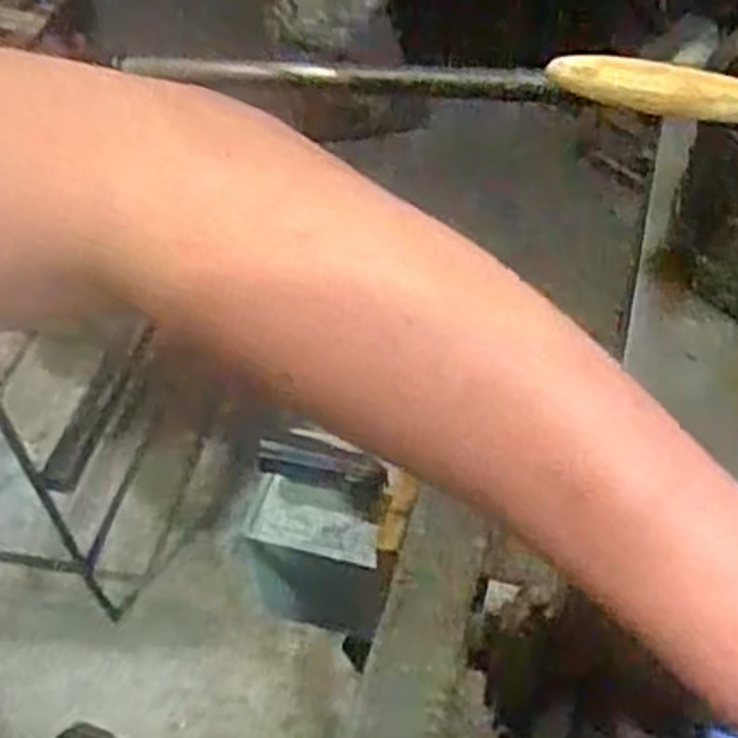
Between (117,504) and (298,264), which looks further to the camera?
(117,504)

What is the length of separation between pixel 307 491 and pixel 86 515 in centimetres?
84.1

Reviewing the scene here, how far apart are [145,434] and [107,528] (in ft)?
0.466

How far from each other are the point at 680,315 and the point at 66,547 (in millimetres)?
1081

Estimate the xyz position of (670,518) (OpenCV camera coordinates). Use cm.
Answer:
(7.4, 3.7, 23.9)

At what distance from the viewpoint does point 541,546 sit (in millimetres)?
245

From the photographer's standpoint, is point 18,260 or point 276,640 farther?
point 276,640

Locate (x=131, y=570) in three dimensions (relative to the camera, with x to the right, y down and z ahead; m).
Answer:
(-0.314, 0.267, 1.411)

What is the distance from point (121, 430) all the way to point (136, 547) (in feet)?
0.561

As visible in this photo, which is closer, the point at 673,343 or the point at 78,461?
the point at 673,343

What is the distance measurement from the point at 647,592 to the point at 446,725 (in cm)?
34.5

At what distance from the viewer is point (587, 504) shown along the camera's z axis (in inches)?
9.31

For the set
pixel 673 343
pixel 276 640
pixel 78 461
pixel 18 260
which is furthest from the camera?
pixel 276 640

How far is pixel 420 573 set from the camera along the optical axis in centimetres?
59.4

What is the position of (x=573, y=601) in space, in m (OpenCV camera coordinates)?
(0.093, 0.103, 0.443)

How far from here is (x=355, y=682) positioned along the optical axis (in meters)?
1.305

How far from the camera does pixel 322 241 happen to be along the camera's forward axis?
0.229 metres

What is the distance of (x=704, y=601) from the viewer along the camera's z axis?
0.239 m

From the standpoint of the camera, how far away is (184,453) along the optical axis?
1481mm

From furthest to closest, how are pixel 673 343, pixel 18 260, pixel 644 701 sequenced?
pixel 644 701
pixel 673 343
pixel 18 260

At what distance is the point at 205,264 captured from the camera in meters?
0.225

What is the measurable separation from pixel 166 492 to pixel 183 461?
0.159 feet

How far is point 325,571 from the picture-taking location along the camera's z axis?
673 mm
